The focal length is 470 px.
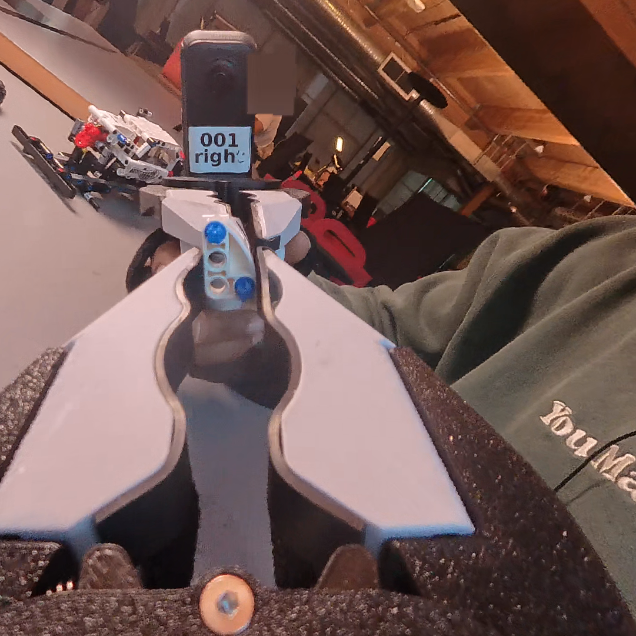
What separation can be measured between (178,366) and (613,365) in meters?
0.255

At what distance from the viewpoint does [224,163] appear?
0.980 ft

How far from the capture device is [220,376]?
354mm

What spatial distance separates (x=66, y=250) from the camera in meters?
0.337

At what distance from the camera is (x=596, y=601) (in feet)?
0.210

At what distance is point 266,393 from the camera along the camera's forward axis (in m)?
0.382

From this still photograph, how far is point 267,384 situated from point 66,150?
371 mm

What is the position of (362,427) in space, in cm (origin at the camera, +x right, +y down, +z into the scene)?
(0.6, 1.8, 8.2)

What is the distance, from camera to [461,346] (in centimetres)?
38.6

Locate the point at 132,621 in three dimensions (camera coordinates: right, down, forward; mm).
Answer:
(-20, 32, 49)

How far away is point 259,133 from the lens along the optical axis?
137.30 inches

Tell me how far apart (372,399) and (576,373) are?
24.4 cm

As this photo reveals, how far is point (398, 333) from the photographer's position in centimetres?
47.1

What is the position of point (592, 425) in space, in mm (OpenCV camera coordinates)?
(130, 52, 262)

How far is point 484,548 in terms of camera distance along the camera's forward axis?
0.067m
